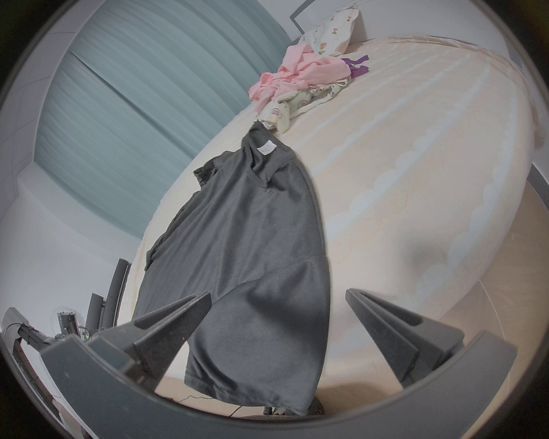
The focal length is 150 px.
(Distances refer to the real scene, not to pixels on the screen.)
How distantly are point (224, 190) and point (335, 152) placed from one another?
0.197m

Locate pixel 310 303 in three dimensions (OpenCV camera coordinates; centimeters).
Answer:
(2.5, 5.7, 9.2)

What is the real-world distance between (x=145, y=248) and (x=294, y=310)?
87.6cm

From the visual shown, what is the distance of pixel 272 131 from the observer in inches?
11.71

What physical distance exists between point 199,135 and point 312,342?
5.827ft

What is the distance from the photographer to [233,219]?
0.195 meters

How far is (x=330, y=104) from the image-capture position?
0.231 metres

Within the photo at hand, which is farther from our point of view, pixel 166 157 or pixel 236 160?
pixel 166 157

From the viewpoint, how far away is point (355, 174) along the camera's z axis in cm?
12.5

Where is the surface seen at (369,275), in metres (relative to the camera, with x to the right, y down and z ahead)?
(0.061, 0.036, 0.081)

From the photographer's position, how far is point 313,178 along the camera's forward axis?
0.157m

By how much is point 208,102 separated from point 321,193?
1.650 meters

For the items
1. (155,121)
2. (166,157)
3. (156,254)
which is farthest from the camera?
(166,157)

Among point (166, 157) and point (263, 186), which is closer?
point (263, 186)

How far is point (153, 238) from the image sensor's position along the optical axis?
57.6 centimetres

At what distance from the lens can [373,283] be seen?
0.077 meters

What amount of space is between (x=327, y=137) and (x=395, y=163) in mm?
108

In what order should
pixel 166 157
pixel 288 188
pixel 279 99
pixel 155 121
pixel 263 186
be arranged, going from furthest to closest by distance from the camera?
pixel 166 157, pixel 155 121, pixel 279 99, pixel 263 186, pixel 288 188

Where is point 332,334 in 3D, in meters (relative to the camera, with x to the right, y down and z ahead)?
(0.038, 0.075, 0.078)

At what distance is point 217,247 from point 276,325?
0.440 feet

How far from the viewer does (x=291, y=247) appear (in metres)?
0.125

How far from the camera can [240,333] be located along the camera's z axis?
10.5 cm

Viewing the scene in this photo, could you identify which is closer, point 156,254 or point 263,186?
point 263,186
